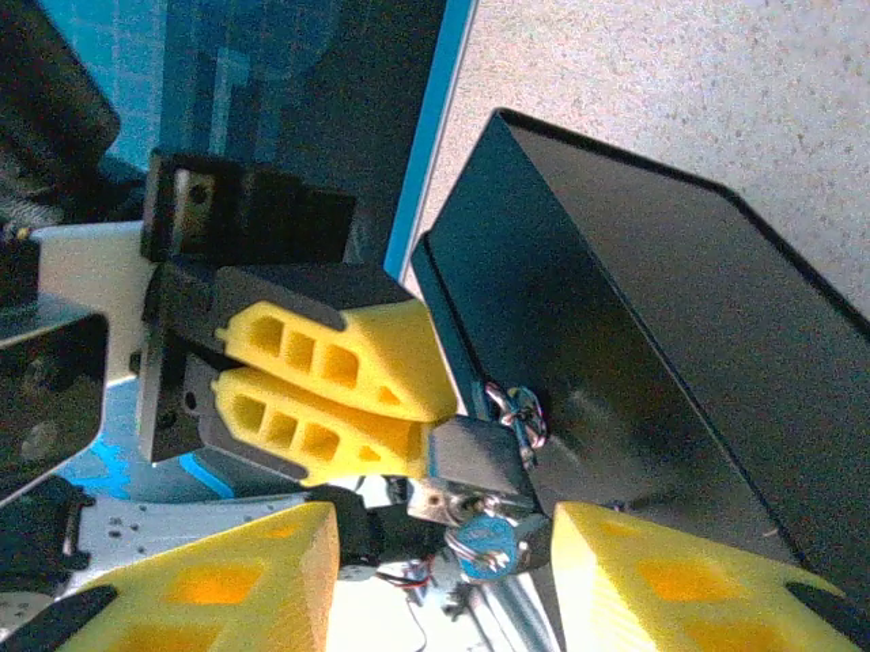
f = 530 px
Is the gripper going to be short of the key @ (485, 541) even after moving 0.9 centimeters in the direction it points?
1) Yes
2) No

1

Tell me if the tool tip is pointed at the key @ (485, 541) with no more than 1.5 centimeters of miss.
1) No
2) Yes

1

my fingertips and the padlock @ (476, 459), less than 3 centimeters apart?
1) Yes
2) No

2

